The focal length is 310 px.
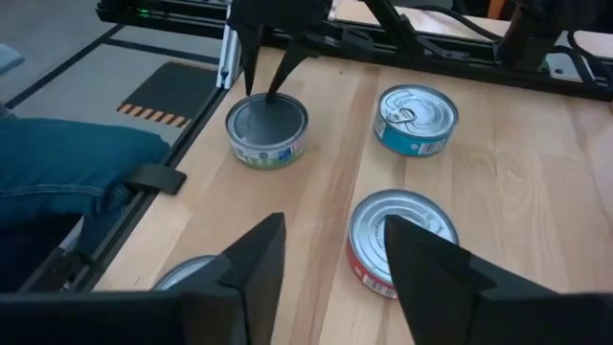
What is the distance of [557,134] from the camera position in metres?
0.361

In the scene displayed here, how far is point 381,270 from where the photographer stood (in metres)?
0.227

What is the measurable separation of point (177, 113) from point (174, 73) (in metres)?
0.359

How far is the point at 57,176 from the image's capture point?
322mm

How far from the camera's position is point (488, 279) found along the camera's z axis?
2.55 inches

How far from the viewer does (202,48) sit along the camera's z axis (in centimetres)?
192.7

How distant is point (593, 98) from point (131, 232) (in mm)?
561

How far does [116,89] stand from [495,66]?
182.3 centimetres

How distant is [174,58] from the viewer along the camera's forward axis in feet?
6.085

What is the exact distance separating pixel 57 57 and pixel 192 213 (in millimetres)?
2223

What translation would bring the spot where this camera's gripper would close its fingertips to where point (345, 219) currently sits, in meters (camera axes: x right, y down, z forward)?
(0.023, 0.024, 0.178)

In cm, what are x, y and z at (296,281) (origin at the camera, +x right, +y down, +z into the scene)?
(-1.0, 8.7, 25.2)

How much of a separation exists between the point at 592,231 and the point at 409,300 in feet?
1.006

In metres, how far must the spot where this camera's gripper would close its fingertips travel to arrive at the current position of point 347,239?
0.149

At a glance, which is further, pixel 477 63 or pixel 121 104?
pixel 121 104

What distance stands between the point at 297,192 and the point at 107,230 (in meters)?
0.180

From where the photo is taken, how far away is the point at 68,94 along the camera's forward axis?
1634 mm

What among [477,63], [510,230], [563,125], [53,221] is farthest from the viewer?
[477,63]

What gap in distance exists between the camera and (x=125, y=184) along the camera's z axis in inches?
12.03

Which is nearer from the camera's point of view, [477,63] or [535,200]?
[535,200]

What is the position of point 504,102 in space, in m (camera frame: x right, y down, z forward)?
(0.253, -0.093, 0.397)

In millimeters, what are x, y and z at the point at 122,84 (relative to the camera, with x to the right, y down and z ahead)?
(-1022, -490, 1687)

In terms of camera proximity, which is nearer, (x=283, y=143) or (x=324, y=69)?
(x=283, y=143)

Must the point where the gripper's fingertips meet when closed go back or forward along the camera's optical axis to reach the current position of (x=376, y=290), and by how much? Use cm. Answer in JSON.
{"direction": "forward", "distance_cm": 13.0}

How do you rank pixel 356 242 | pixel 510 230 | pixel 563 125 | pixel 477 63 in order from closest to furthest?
pixel 356 242 < pixel 510 230 < pixel 563 125 < pixel 477 63

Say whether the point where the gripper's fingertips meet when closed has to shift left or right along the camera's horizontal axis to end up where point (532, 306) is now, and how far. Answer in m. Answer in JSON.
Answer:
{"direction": "right", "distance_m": 0.023}

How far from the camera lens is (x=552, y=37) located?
365 mm
